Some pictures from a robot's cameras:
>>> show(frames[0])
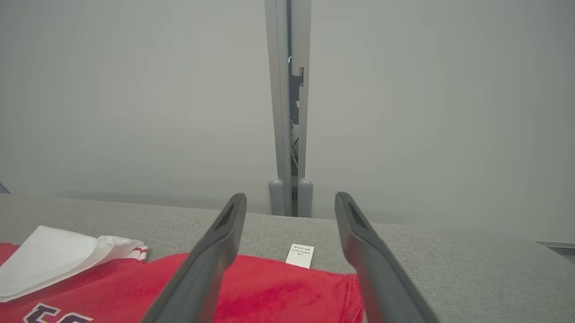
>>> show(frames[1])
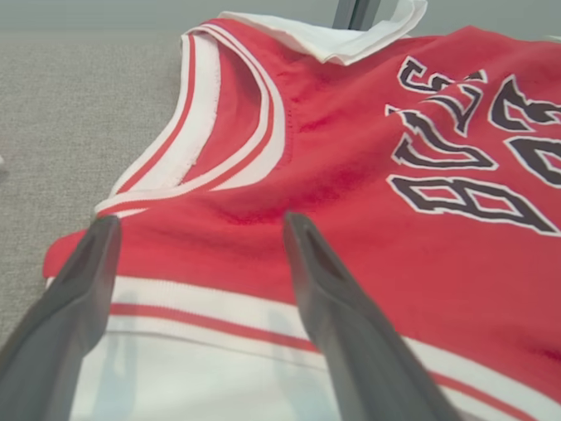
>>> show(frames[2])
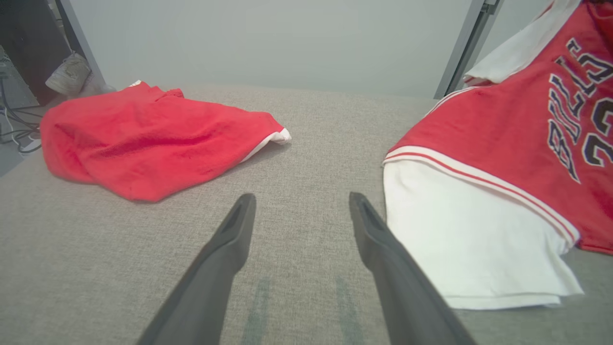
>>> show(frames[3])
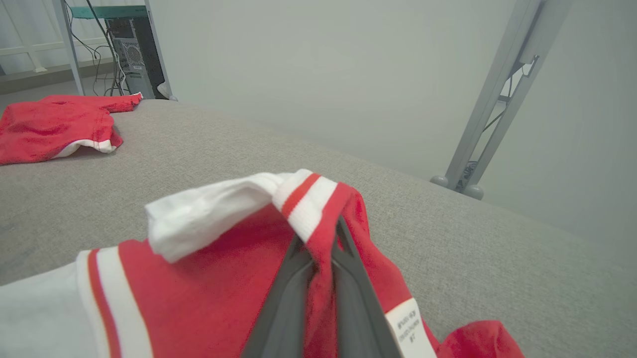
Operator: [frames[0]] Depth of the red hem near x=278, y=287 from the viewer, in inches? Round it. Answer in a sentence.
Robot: Looking through the camera, the red hem near x=278, y=287 is about 8 inches away.
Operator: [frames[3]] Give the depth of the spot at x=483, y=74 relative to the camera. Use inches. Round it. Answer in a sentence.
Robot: Relative to the camera, the spot at x=483, y=74 sits at a depth of 17 inches.
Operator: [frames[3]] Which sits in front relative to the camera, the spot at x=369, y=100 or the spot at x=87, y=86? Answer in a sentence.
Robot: From the camera's viewpoint, the closer of the spot at x=369, y=100 and the spot at x=87, y=86 is the spot at x=369, y=100.
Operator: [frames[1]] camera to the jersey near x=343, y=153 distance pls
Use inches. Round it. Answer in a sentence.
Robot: Along the camera's viewing axis, the jersey near x=343, y=153 is 7 inches out.
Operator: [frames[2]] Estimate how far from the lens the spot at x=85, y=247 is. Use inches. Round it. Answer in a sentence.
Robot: The camera sees the spot at x=85, y=247 at a depth of 6 inches.
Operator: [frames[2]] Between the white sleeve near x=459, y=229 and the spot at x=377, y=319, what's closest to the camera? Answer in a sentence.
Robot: Of the white sleeve near x=459, y=229 and the spot at x=377, y=319, the one in front from the camera's view is the spot at x=377, y=319.
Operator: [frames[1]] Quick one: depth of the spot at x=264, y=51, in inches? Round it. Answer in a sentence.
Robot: The camera's distance to the spot at x=264, y=51 comes out to 9 inches.
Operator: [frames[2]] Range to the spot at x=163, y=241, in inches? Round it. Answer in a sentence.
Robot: The camera is separated from the spot at x=163, y=241 by 6 inches.
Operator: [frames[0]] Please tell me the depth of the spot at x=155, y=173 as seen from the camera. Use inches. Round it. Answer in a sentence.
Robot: From the lens, the spot at x=155, y=173 is about 23 inches away.
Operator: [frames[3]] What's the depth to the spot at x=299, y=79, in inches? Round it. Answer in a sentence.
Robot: The z-distance from the camera to the spot at x=299, y=79 is 24 inches.
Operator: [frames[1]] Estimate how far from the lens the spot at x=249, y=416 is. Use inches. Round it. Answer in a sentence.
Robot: The distance from the camera to the spot at x=249, y=416 is 4 inches.
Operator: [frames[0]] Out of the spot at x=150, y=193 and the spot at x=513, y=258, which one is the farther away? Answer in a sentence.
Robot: Depth comparison of the spot at x=150, y=193 and the spot at x=513, y=258: the farther is the spot at x=150, y=193.
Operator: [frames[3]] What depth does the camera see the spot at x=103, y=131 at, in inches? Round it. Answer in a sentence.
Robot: From where the picture was taken, the spot at x=103, y=131 is about 11 inches away.
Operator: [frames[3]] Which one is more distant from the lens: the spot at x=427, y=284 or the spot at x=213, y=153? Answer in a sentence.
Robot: Of the spot at x=427, y=284 and the spot at x=213, y=153, the more remote from the camera is the spot at x=213, y=153.
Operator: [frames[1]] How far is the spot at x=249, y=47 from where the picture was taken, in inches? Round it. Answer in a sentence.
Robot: By my estimate, the spot at x=249, y=47 is 9 inches from the camera.
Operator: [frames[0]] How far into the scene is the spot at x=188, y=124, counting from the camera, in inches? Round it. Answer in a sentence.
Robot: The spot at x=188, y=124 sits 20 inches from the camera.
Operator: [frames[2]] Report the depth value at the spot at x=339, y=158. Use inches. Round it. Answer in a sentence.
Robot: The camera's distance to the spot at x=339, y=158 comes out to 9 inches.
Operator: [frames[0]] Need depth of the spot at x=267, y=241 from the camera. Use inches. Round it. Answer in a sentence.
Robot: Measured from the camera, the spot at x=267, y=241 is 10 inches away.
